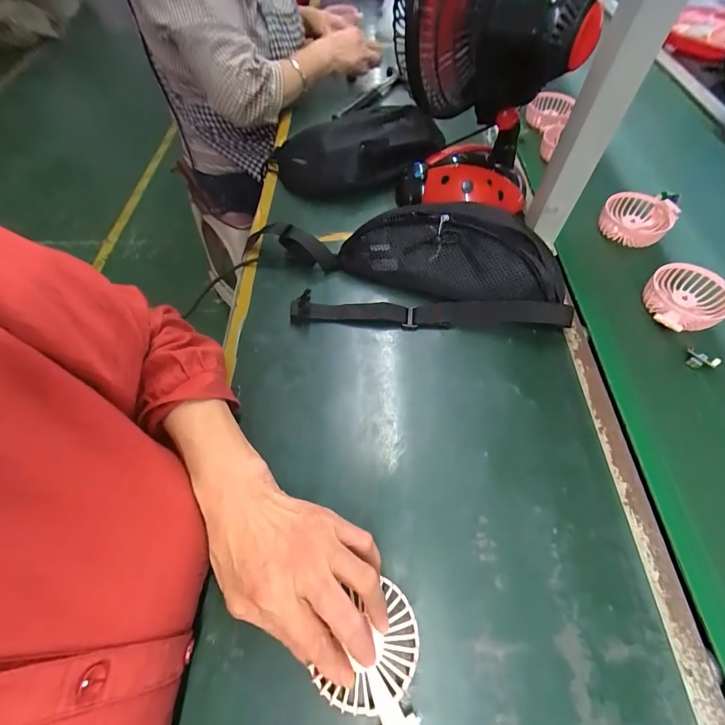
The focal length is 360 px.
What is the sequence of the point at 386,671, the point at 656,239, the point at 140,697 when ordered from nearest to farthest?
the point at 140,697 < the point at 386,671 < the point at 656,239

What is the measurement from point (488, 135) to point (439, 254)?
1.119 feet

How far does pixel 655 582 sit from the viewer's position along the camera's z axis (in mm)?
307

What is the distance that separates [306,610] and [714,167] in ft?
2.67

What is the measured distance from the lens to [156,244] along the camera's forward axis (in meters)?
1.67

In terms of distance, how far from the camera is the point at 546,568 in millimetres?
313

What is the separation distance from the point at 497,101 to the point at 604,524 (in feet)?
1.70

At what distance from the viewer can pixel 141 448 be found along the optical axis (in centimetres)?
26.1

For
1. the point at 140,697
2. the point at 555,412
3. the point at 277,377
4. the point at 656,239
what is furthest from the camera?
the point at 656,239

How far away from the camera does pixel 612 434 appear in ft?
1.23

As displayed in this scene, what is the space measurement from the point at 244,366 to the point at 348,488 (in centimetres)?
19.5

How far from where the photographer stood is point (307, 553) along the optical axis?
25.1 centimetres

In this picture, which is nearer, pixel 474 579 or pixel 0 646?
pixel 0 646

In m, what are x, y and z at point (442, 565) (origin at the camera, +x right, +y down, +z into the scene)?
(0.070, 0.176, 0.317)

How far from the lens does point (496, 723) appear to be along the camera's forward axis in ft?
0.87

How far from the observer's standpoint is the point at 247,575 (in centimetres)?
24.1

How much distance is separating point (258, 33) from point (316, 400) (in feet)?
2.46

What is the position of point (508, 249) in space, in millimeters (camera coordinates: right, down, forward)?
(169, -131, 420)

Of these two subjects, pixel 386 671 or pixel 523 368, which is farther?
pixel 523 368

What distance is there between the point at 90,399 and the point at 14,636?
12.4 centimetres

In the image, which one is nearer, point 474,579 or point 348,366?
point 474,579

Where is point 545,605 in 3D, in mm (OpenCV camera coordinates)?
(150, 199, 298)

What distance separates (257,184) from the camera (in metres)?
0.84
